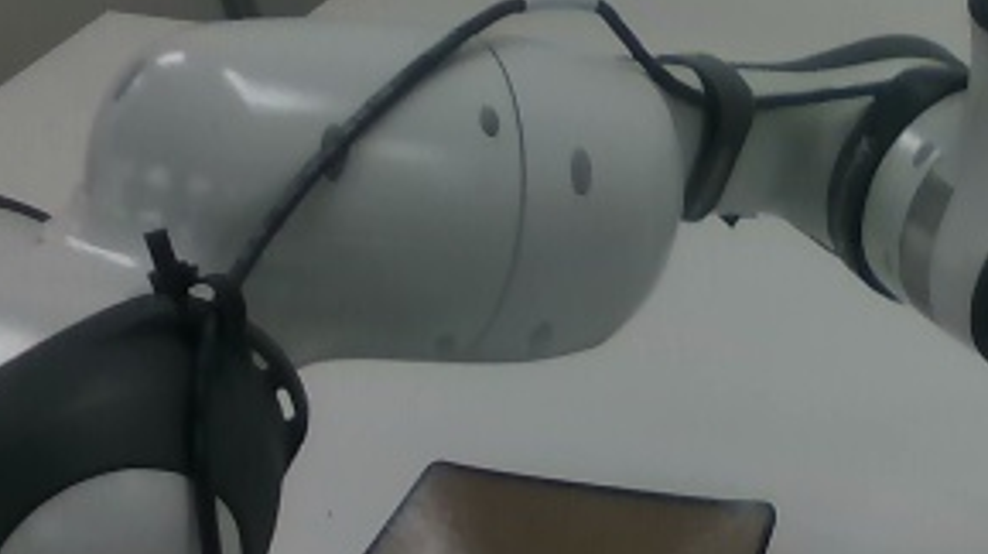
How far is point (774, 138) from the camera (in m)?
0.84
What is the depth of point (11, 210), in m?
0.66
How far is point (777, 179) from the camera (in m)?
0.85
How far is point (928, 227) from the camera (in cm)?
80.1
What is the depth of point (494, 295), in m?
0.64
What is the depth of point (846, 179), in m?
0.84
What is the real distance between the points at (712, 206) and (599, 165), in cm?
18.9
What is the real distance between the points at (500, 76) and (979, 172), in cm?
21.5
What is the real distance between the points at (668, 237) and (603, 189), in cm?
3.8
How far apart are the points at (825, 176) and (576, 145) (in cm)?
22.6
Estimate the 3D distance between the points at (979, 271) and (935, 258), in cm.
2.4
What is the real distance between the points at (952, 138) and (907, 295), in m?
0.07
